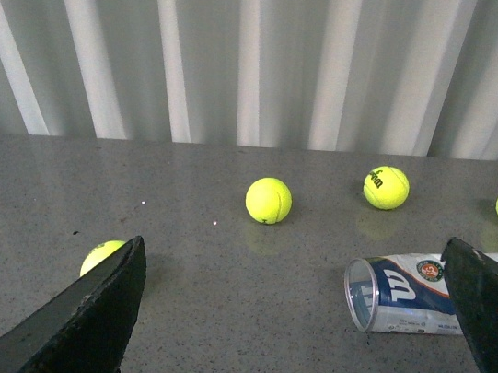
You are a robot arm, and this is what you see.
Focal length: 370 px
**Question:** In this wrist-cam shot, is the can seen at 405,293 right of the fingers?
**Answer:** Yes

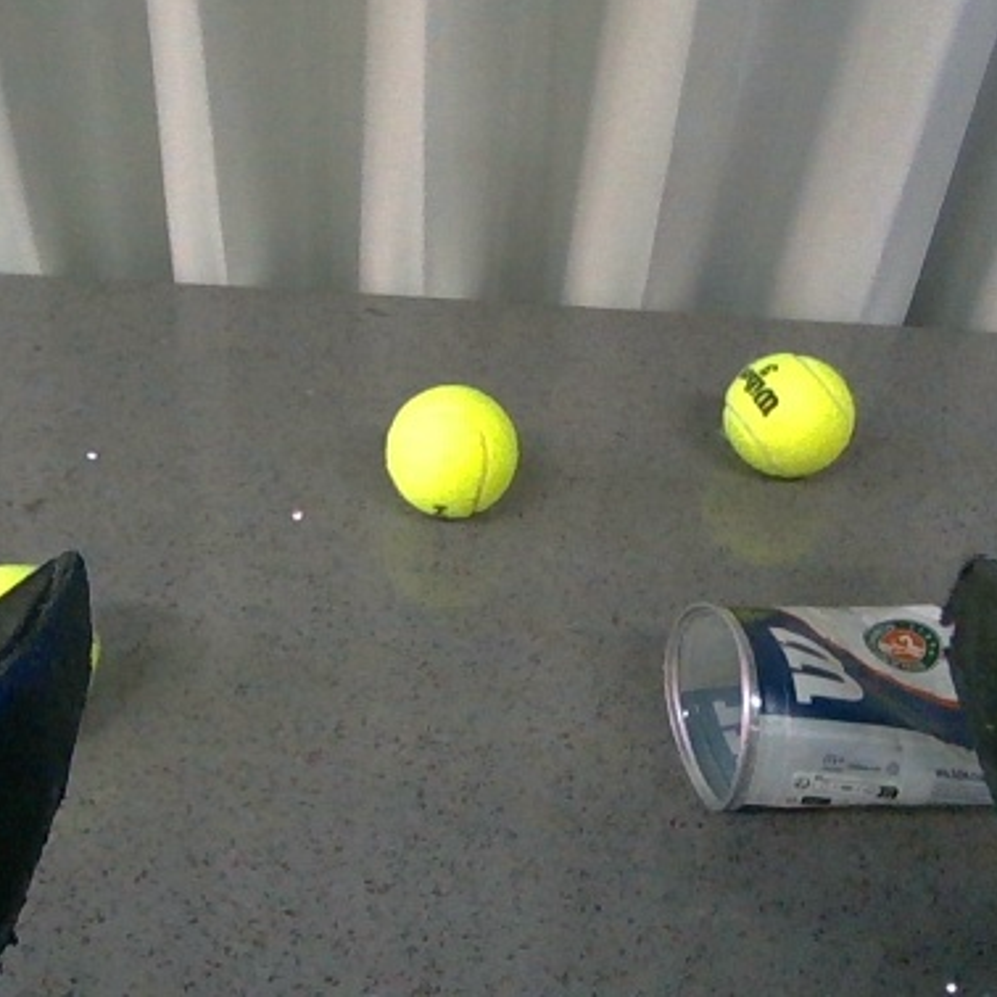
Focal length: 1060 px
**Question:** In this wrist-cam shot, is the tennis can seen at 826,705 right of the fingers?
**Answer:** Yes

